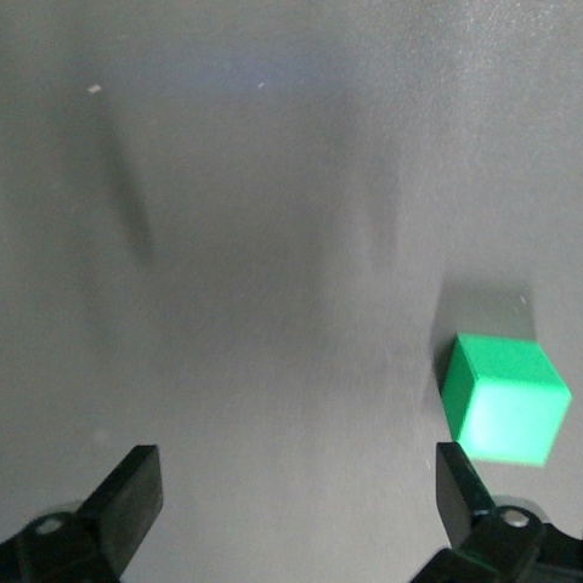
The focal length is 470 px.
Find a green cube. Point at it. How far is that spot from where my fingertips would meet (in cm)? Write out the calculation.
Where the fingertips would meet: at (299, 474), depth ≈ 16.4 cm
Green cube: at (504, 395), depth ≈ 16.8 cm
Forward = object depth - fingertip depth = 16.8 - 16.4 = 0.4 cm
Right of the fingertips ≈ 7.3 cm
Down from the fingertips ≈ -2.7 cm
Distance = √(forward² + right² + down²) = √(0.4² + 7.3² + (-2.7)²) = 7.8 cm
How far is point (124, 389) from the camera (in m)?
0.215
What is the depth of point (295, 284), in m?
0.190
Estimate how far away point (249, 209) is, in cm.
17.7
